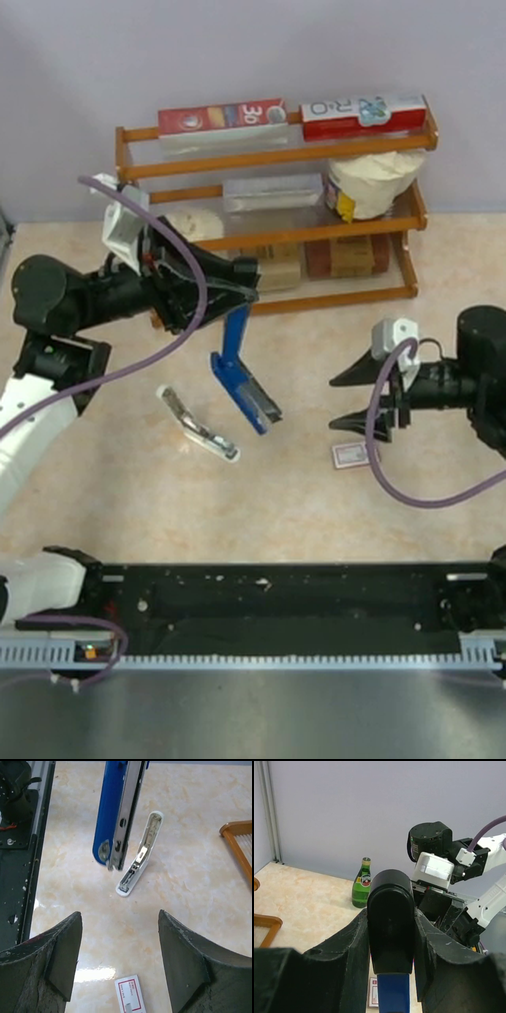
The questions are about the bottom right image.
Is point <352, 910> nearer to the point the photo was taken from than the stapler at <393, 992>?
No
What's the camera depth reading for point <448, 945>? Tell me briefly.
About 7.9 cm from the camera.
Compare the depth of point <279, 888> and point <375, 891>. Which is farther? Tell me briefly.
I think point <279, 888>.
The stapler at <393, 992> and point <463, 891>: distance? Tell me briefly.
My estimate is 83.7 cm.
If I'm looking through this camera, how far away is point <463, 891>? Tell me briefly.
Looks like 90.0 cm.
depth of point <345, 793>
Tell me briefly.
Depth: 73.9 cm.
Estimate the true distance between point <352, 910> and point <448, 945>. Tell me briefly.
They're about 66.7 cm apart.
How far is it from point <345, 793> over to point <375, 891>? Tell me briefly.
I'd say 71.6 cm.
